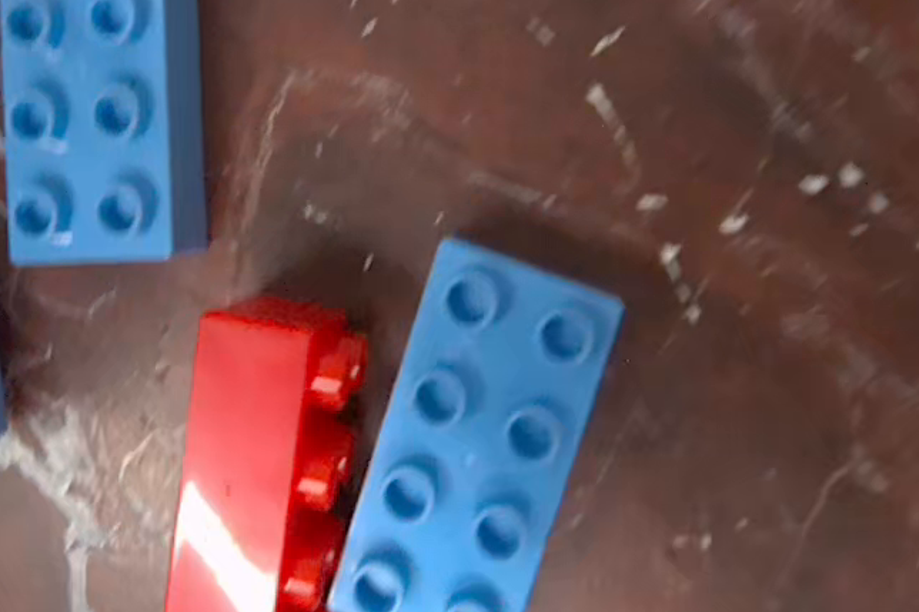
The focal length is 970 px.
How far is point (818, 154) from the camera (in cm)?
16.9
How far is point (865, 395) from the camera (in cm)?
16.8
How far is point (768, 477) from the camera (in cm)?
17.1
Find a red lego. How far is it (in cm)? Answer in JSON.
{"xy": [281, 355], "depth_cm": 15.6}
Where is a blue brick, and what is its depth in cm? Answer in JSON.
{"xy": [510, 338], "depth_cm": 16.1}
